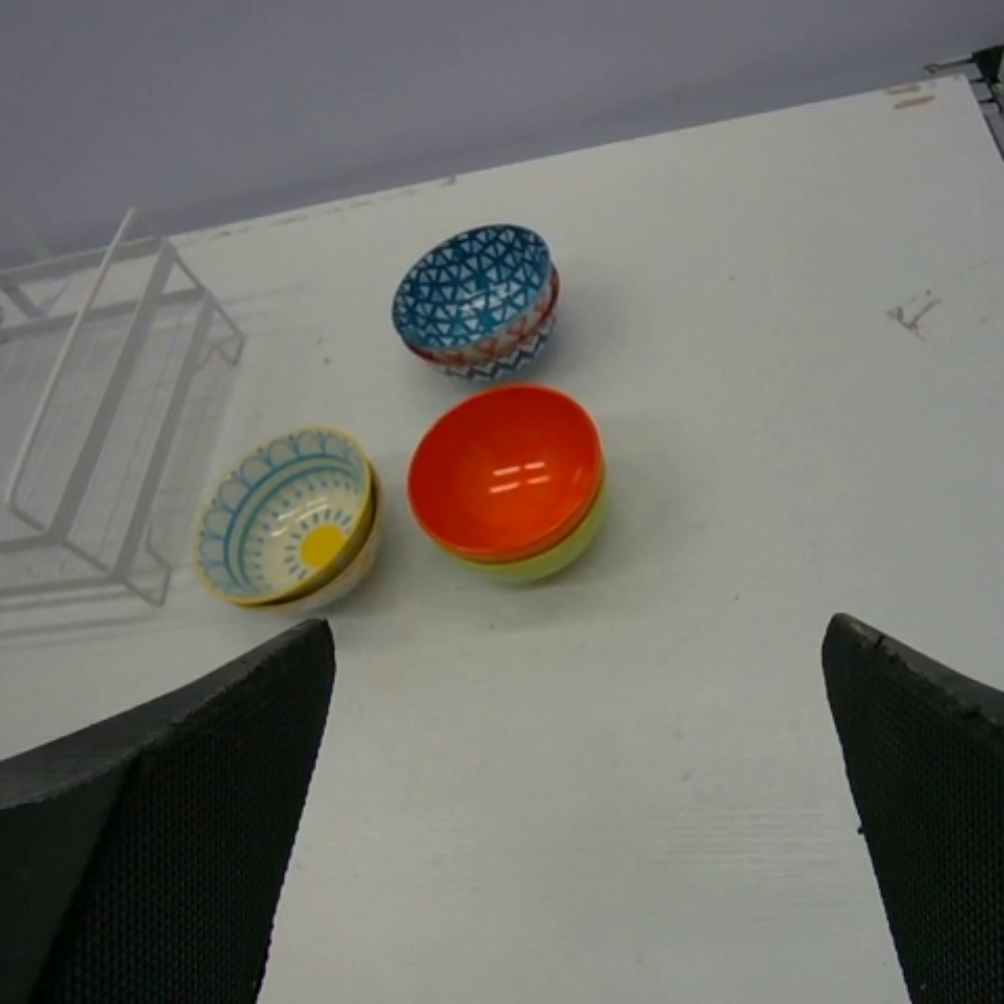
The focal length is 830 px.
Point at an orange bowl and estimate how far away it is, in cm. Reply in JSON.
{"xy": [507, 469], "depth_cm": 50.4}
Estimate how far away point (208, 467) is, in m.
0.620
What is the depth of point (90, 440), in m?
0.509
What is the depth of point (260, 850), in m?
0.113
